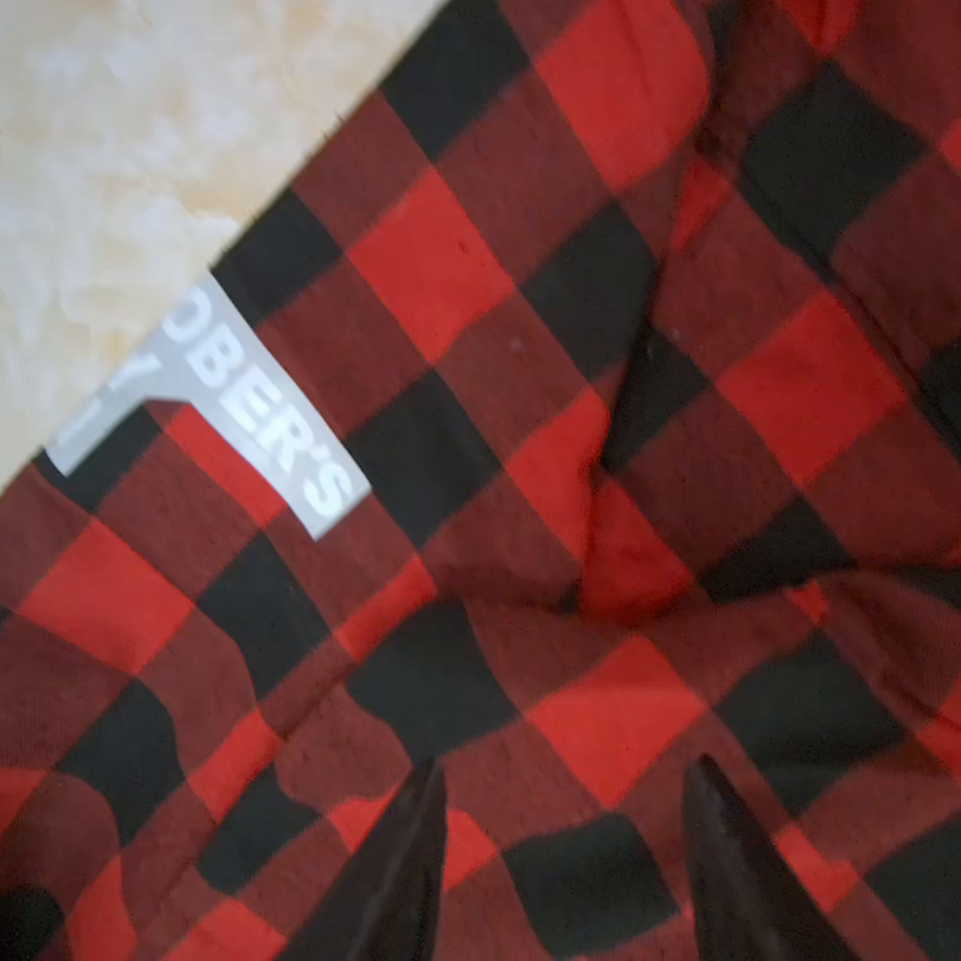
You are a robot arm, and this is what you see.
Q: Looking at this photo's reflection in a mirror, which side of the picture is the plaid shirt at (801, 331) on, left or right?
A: Left.
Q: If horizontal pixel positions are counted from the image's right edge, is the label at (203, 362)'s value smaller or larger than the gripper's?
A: Larger.
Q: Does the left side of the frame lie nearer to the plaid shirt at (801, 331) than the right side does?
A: No.
